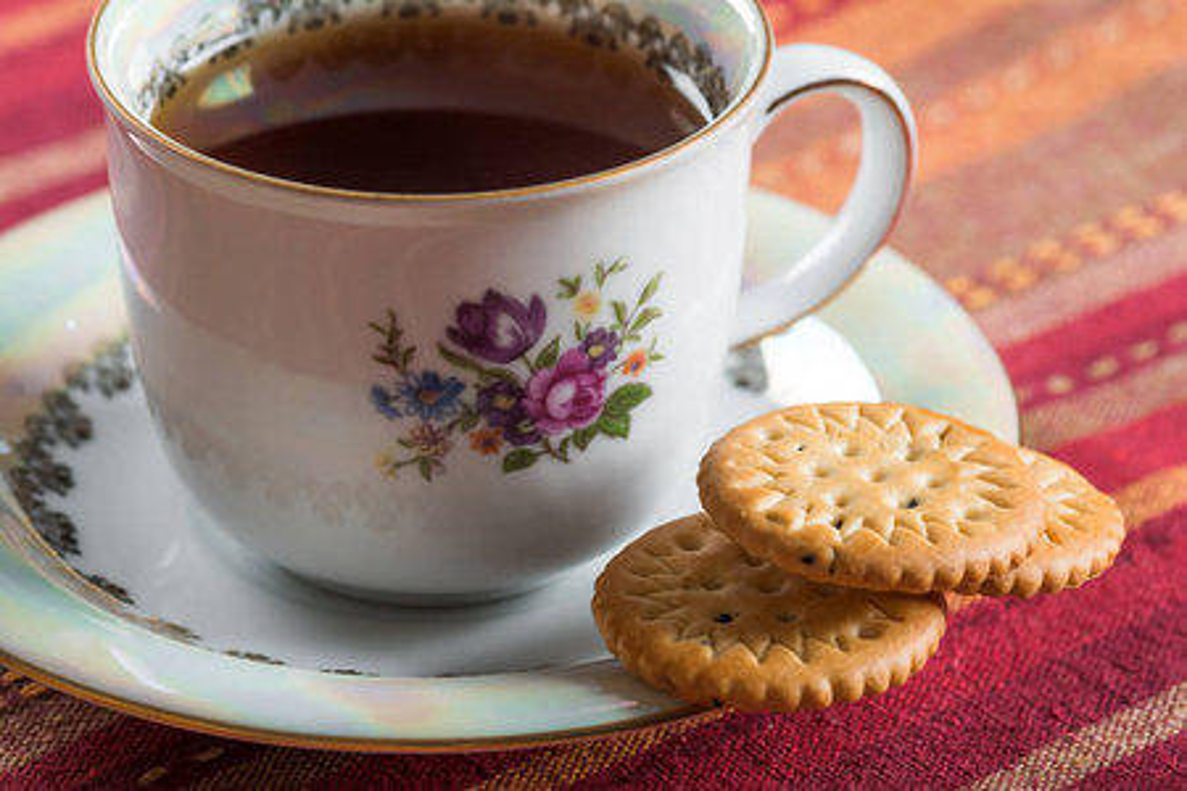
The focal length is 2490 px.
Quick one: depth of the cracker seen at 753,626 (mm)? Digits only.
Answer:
310
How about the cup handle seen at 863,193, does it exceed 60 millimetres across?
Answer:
No
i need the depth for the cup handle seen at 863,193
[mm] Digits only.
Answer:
367
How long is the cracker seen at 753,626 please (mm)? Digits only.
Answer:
42
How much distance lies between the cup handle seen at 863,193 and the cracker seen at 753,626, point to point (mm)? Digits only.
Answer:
84
